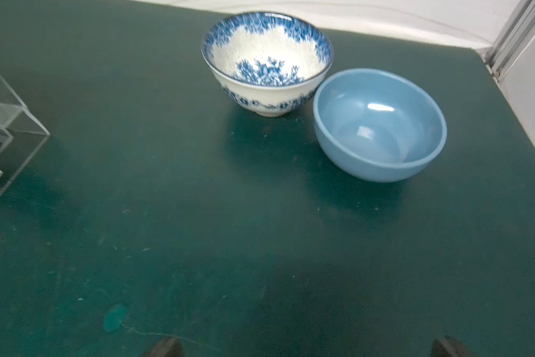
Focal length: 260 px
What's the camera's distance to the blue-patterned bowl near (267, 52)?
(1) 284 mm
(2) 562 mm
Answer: 1
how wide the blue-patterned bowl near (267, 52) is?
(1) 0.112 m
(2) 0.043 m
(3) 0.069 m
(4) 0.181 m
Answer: 1
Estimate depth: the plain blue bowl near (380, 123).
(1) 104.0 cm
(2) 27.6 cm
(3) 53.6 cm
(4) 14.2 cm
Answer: 2
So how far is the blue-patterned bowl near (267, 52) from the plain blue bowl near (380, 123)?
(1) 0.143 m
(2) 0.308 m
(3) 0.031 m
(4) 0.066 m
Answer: 1
